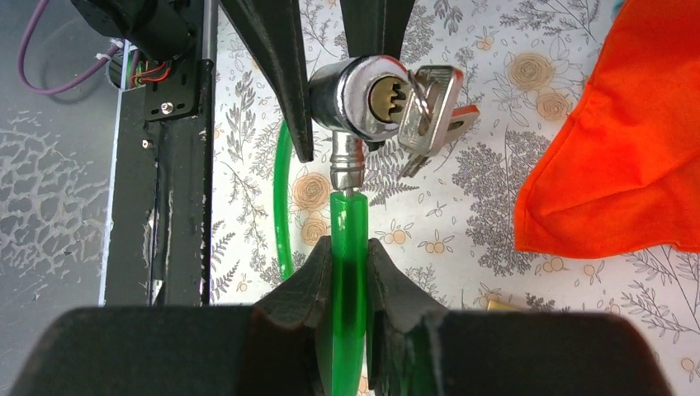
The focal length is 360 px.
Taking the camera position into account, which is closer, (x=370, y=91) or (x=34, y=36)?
(x=370, y=91)

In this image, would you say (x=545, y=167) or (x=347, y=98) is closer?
(x=347, y=98)

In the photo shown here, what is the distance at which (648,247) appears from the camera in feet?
0.919

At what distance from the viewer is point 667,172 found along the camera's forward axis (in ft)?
0.882

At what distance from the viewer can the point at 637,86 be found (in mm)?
274

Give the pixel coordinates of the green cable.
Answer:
[347, 239]

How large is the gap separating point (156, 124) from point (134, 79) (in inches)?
3.15

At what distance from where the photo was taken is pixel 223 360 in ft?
0.104

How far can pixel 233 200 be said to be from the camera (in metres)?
0.377

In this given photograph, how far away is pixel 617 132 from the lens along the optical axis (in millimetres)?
295

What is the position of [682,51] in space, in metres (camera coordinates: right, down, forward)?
(0.231, -0.106, 0.249)

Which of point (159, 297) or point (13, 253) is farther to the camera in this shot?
point (13, 253)

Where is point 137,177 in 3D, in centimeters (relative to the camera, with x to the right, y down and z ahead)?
(-24.9, -2.8, 40.8)

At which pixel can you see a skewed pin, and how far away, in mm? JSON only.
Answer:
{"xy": [345, 161], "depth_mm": 111}

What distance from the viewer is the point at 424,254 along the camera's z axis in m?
0.320

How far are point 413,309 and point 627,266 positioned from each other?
0.291m

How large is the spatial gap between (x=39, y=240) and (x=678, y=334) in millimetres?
642

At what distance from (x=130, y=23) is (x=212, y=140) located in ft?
0.455

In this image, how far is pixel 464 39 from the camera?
1.168 feet
